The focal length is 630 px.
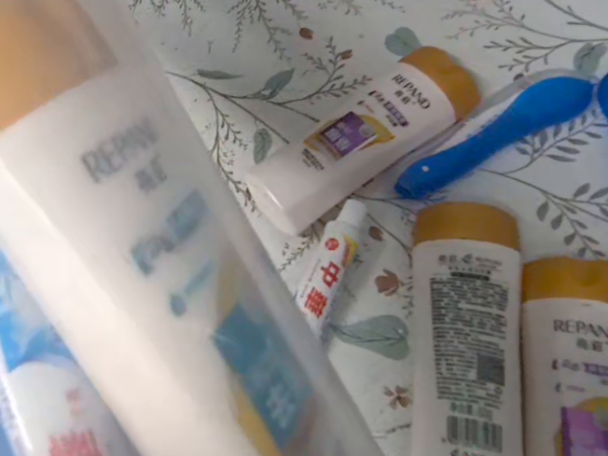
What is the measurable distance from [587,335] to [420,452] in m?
0.078

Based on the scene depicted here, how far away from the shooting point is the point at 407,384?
30.1cm

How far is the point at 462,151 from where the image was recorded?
33.5 centimetres

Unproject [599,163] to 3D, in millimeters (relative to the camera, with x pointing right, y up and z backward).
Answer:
(135, 30, -352)

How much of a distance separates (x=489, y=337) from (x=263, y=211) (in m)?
0.115

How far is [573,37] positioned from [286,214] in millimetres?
190

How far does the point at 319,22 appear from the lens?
0.391m

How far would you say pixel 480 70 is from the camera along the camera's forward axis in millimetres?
376

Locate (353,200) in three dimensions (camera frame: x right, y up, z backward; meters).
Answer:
(0.020, 0.013, -0.314)

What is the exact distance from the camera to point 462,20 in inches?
15.41

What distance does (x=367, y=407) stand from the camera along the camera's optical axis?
0.296m

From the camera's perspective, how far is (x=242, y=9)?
39.7 cm

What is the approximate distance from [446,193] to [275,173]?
8.7 centimetres

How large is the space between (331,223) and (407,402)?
0.081 metres

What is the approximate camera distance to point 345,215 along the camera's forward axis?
1.022 ft

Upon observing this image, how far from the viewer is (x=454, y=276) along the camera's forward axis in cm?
29.9

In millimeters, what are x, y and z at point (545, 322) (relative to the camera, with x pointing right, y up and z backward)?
(92, -35, -292)
